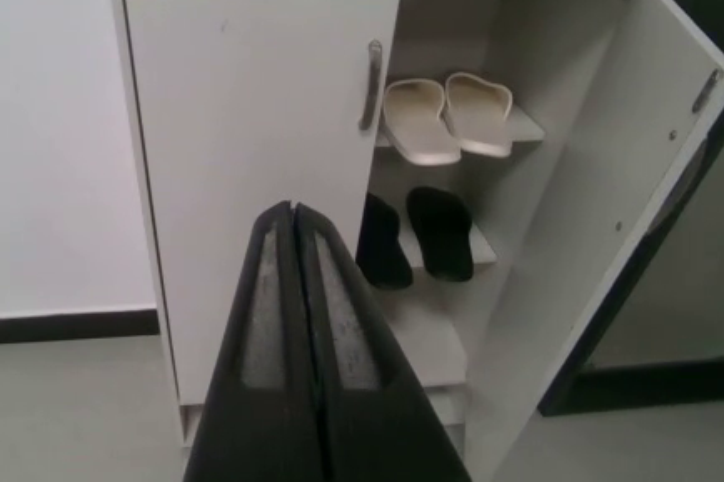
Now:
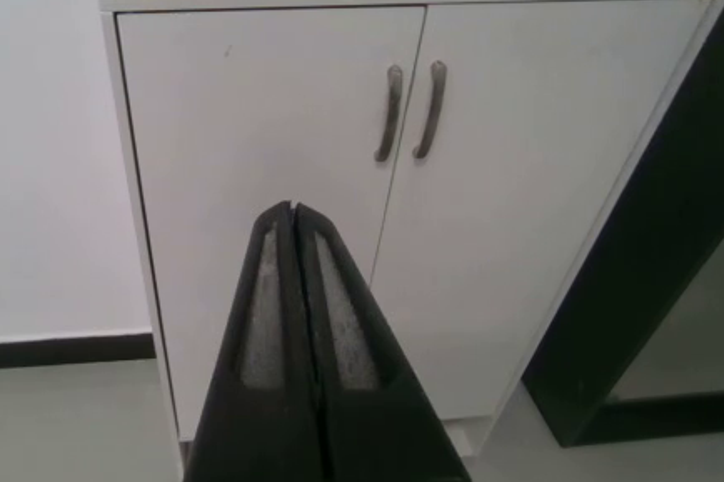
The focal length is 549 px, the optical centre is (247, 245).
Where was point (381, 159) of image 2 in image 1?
[364, 127]
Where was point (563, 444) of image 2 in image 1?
[543, 413]
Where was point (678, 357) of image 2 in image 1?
[650, 326]
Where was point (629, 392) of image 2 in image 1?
[605, 361]
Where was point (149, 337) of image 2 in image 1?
[153, 313]
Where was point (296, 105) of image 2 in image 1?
[286, 77]
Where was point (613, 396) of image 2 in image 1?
[589, 364]
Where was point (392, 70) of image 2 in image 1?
[373, 45]
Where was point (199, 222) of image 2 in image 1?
[198, 187]
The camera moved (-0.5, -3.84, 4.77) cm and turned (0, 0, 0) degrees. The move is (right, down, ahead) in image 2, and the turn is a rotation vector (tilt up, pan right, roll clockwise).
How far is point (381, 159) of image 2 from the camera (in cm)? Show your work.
Same point in image 1: (364, 127)
Lens distortion: small
Corrected for the turn = (364, 127) rotated by (0, 0, 0) degrees = (364, 127)
Shift in y = 127 - 159 = -32 px
Pixels from centre = 127 - 245 = -118 px
Depth = (focal length × move down - pixels from centre × move ahead) / shift = (549 × (-3.84) - (-118) × 4.77) / (-32) = (-2108.16 - (-562.86)) / (-32) = -1545.3 / (-32) = 48.3 cm
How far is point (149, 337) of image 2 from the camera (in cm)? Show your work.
Same point in image 1: (153, 313)
Lens distortion: small
Corrected for the turn = (153, 313) rotated by (0, 0, 0) degrees = (153, 313)
Shift in y = 313 - 337 = -24 px
Pixels from centre = 313 - 245 = 68 px
Depth = (focal length × move down - pixels from centre × move ahead) / shift = (549 × (-3.84) - 68 × 4.77) / (-24) = (-2108.16 - 324.36) / (-24) = -2432.52 / (-24) = 101.4 cm
